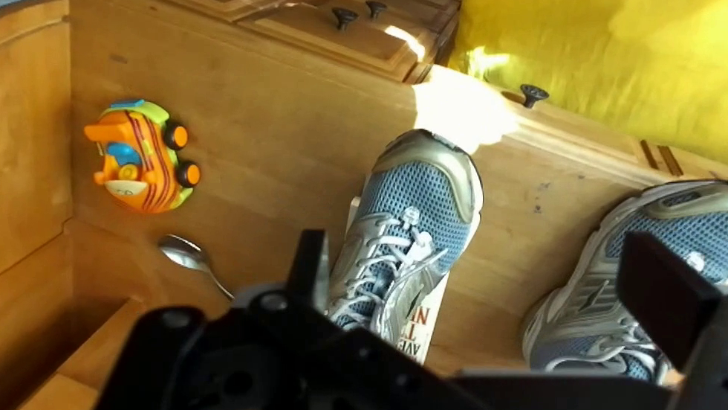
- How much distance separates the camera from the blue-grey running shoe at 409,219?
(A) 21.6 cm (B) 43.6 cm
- B
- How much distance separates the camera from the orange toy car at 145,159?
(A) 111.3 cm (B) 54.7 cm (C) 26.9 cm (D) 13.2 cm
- B
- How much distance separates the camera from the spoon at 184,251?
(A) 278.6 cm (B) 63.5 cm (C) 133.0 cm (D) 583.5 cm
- B
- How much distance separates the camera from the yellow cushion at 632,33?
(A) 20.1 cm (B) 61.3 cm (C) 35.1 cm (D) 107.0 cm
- B
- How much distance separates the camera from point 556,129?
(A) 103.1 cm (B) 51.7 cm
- B
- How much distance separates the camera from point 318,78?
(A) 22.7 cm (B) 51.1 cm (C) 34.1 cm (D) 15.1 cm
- B
